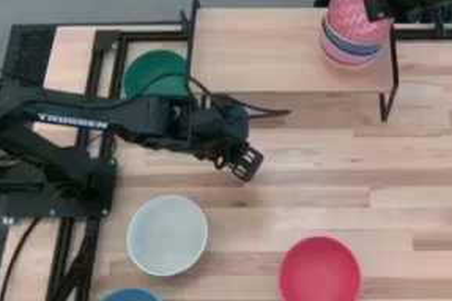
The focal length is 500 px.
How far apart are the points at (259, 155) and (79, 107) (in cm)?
29.4
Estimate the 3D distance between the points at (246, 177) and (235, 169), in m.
0.02
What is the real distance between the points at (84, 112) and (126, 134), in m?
0.07
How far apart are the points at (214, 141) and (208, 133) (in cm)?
1.6
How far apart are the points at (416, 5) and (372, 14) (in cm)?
7.9
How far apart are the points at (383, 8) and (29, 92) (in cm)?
54.2
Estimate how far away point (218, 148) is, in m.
0.86
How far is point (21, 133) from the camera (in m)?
0.78
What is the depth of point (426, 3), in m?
0.81
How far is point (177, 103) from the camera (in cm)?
77.8
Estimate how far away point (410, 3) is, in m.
0.84
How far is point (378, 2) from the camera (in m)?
0.82
